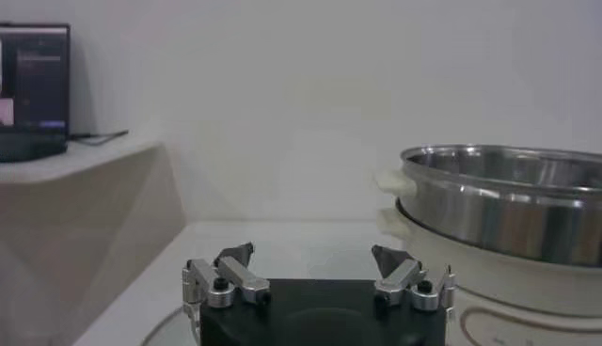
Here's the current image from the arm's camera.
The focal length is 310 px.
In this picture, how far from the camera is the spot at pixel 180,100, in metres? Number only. 0.730
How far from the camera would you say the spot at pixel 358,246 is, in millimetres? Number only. 648
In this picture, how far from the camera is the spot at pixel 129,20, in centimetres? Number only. 69.6
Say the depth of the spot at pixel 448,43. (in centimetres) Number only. 67.6
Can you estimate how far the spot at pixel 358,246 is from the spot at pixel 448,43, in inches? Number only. 19.1
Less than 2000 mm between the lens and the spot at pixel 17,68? Yes
